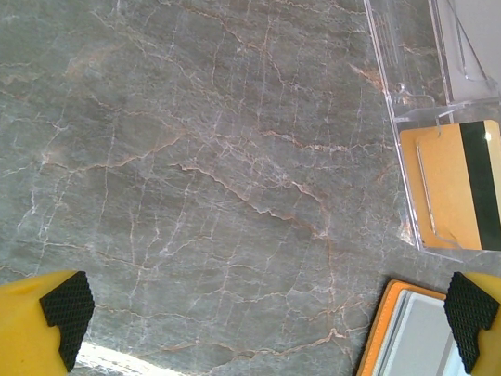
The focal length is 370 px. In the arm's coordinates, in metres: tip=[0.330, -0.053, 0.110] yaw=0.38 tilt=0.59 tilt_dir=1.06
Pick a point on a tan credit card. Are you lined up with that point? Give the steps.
Tan credit card: pixel (457, 185)
Going straight down, the gripper lands at: (177, 208)
Error right in the picture ≈ 0.164 m
Error up in the picture ≈ 0.001 m
Picture right, in the arm's axes = (cos(yaw), sin(yaw)) = (cos(0.38), sin(0.38)) = (0.929, 0.371)
Picture up, in the arm's axes = (-sin(yaw), cos(yaw)) = (-0.371, 0.929)
Move = error right × picture right + error up × picture up = 0.164 × (0.929, 0.371) + 0.001 × (-0.371, 0.929) = (0.152, 0.062) m
New position = tip + move = (0.330, -0.053) + (0.152, 0.062) = (0.482, 0.009) m
Length of the move = √(0.152² + 0.062²) = 0.164 m
Lined up (within 0.02 m)? 0.164 ≥ 0.02, so no
